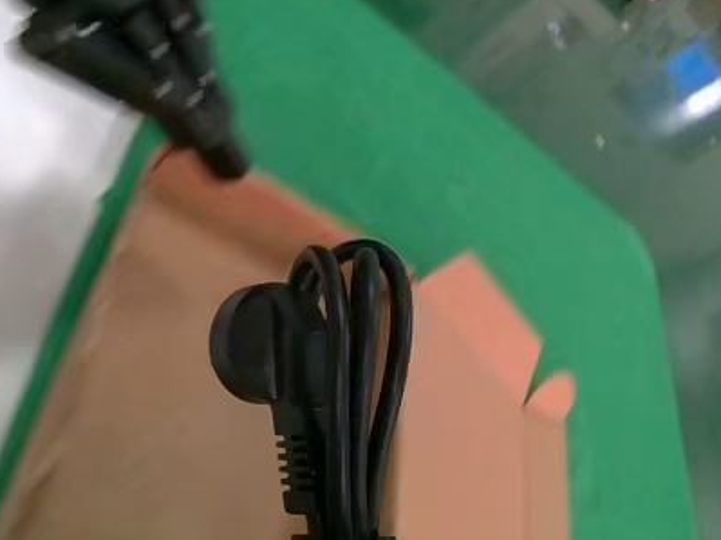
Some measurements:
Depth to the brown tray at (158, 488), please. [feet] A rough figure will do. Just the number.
1
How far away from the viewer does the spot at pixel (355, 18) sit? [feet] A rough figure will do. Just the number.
2
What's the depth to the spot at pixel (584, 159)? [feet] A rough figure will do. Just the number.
11
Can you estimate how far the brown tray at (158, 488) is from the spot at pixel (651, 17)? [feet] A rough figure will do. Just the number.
17
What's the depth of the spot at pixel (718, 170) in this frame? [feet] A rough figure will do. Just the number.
13
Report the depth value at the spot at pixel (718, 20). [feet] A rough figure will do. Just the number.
19
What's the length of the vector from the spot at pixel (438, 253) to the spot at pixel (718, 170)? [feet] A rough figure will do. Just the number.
13
